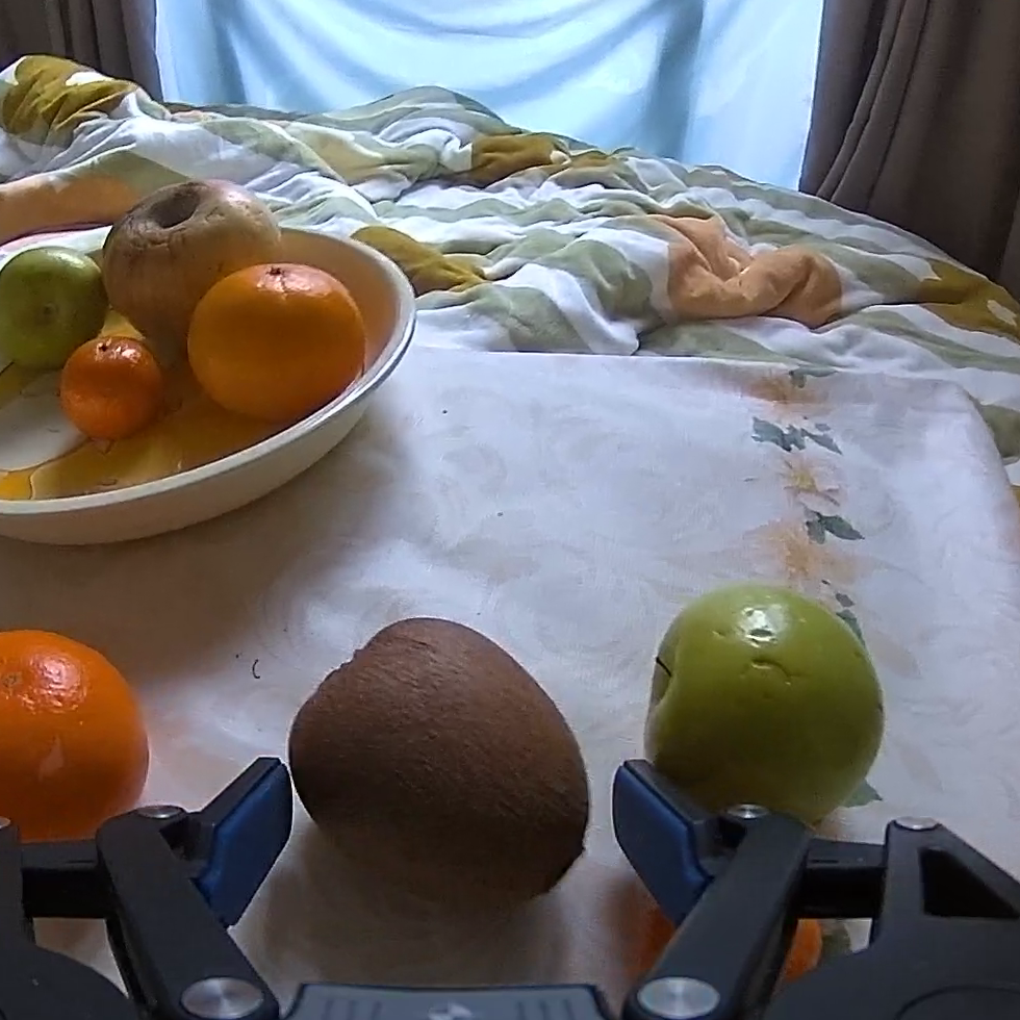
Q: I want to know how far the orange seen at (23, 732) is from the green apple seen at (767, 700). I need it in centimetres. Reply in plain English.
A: The actual distance between the orange seen at (23, 732) and the green apple seen at (767, 700) is close to 15 cm.
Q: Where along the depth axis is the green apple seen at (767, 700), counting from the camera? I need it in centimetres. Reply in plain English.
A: From the viewpoint of this photo, the green apple seen at (767, 700) is 14 cm away.
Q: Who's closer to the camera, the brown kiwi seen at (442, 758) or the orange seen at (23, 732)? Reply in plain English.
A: Weighing the brown kiwi seen at (442, 758) against the orange seen at (23, 732) for camera distance, the nearer is the brown kiwi.
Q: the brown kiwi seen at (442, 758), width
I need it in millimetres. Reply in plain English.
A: The brown kiwi seen at (442, 758) has a width of 50 mm.
